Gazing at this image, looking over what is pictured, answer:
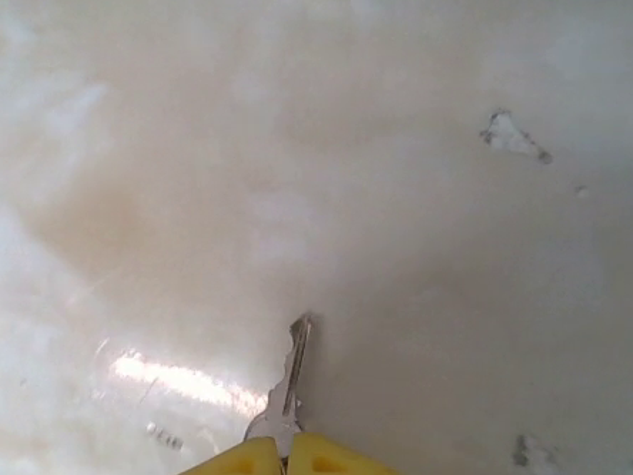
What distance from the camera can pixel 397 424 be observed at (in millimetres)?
100

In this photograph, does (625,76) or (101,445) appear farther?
(101,445)

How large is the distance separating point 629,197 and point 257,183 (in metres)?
0.06

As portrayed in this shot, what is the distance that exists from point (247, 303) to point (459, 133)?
4.8 centimetres

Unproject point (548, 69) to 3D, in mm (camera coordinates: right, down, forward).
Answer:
(36, -26, 91)

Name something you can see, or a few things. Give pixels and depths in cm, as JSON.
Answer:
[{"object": "tabletop", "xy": [511, 136], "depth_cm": 9.3}, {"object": "small silver key", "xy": [290, 385], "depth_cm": 10.4}]

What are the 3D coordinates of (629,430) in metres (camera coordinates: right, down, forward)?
(0.051, 0.031, 0.092)

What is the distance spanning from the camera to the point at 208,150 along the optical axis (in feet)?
0.34

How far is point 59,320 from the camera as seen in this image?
11.4 centimetres

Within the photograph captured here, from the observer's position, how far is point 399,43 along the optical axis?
9.5cm

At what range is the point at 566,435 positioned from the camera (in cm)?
9.4

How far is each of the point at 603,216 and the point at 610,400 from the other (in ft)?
0.10

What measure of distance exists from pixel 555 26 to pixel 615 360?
2.12 inches

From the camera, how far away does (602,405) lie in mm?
93

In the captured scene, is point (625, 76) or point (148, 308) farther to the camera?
point (148, 308)

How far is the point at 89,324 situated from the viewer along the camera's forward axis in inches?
4.42

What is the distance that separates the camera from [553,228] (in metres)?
0.09
